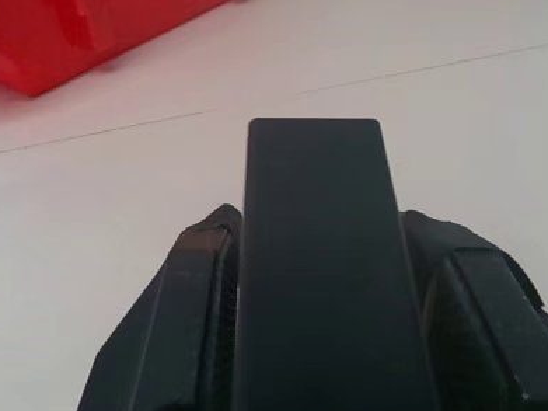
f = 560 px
[INFO] the small black box at pixel (324, 307) camera distance: 2.6 in
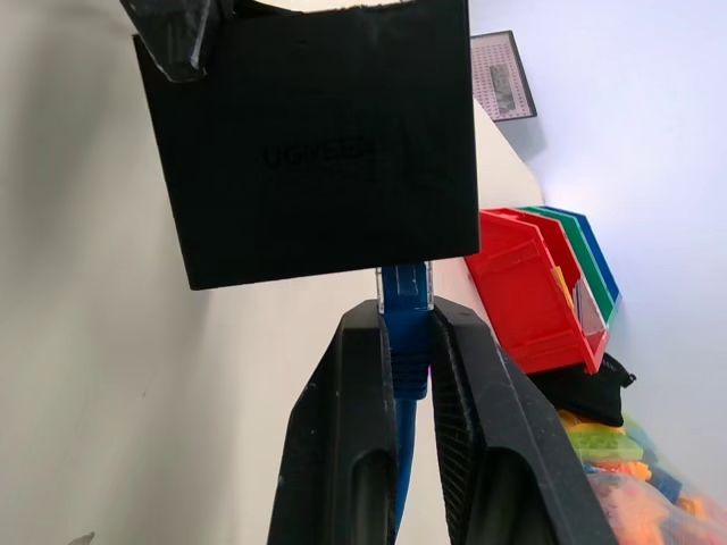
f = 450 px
[INFO] the surface at (206, 311) camera distance: 7.9 in
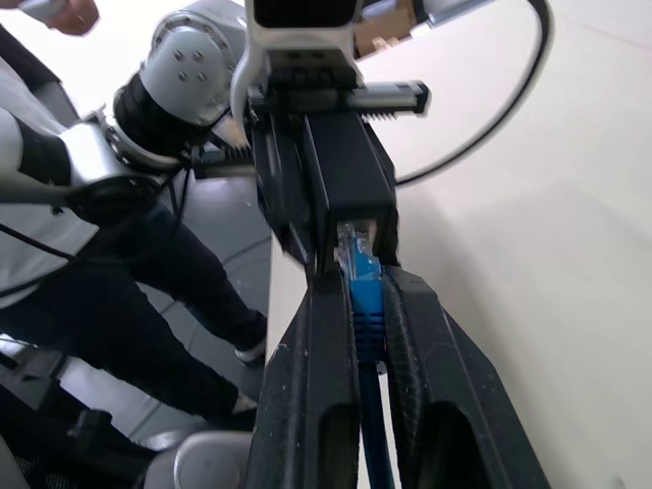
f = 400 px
[INFO] the blue plug at pixel (359, 267) camera distance: 3.6 in
